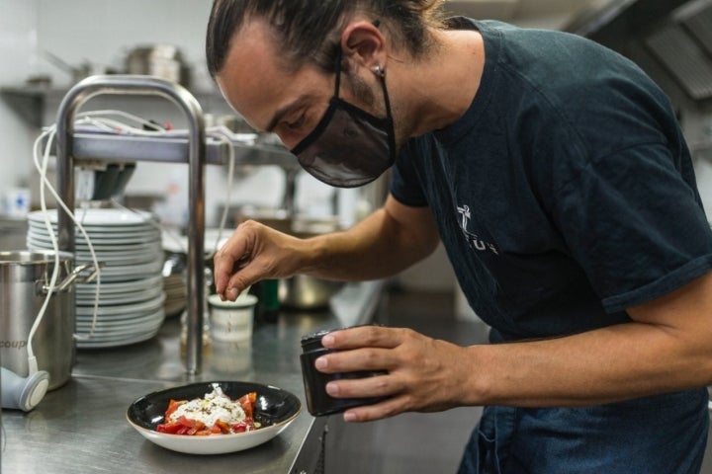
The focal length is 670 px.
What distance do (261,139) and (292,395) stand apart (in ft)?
3.83

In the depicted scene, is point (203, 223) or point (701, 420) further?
point (203, 223)

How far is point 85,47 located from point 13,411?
15.1 feet

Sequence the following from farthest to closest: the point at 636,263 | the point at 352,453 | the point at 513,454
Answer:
the point at 352,453 > the point at 513,454 > the point at 636,263

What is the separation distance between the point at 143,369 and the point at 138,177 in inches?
159

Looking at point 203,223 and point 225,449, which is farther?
point 203,223

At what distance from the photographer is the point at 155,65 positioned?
4.19 m

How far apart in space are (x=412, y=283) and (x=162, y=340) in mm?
5436

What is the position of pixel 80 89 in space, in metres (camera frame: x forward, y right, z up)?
(1.38, -0.56, 0.30)

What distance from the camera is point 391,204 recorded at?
1.54 meters

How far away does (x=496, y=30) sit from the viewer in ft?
3.30

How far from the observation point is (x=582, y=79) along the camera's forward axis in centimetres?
89

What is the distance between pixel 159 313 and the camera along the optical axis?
165 centimetres

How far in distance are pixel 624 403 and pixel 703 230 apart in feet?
1.22

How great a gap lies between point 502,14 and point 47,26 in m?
3.57

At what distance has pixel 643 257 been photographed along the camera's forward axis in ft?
2.74

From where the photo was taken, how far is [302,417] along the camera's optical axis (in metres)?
1.18

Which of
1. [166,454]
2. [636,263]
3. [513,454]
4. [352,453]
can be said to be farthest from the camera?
[352,453]

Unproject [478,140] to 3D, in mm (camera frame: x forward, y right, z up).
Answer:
(976, 177, 140)

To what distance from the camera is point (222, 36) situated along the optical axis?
94 centimetres

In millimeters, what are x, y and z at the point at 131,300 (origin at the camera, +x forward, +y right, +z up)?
(1532, -512, -145)

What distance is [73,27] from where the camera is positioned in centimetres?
516

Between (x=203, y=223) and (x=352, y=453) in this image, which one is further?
(x=352, y=453)
